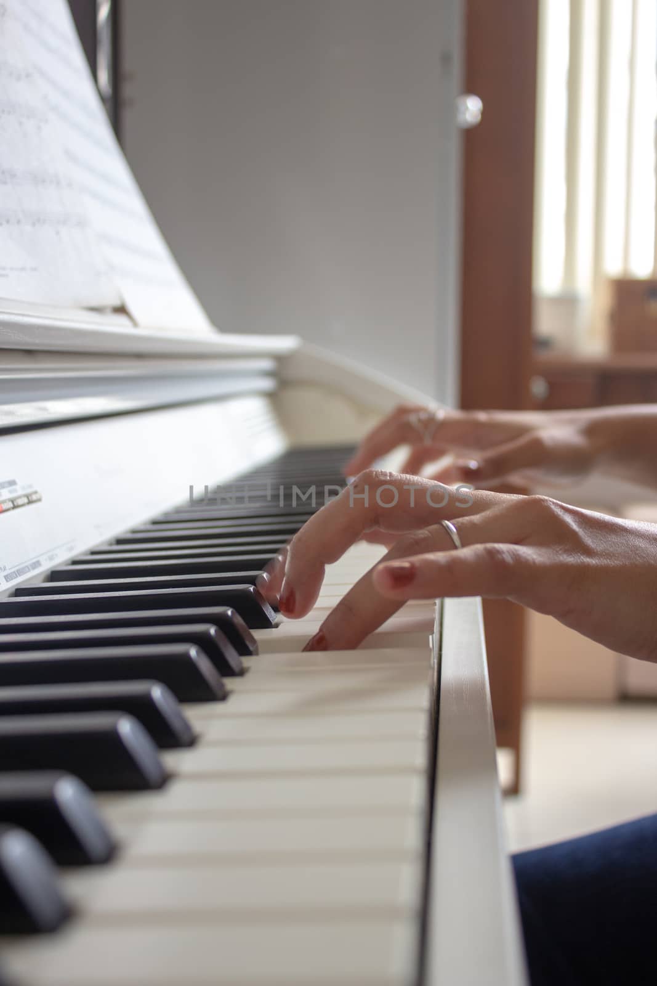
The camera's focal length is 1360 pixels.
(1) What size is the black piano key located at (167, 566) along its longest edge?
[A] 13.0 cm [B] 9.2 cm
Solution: B
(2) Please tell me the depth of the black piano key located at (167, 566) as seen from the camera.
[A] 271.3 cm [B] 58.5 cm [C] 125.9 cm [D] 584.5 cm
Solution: B
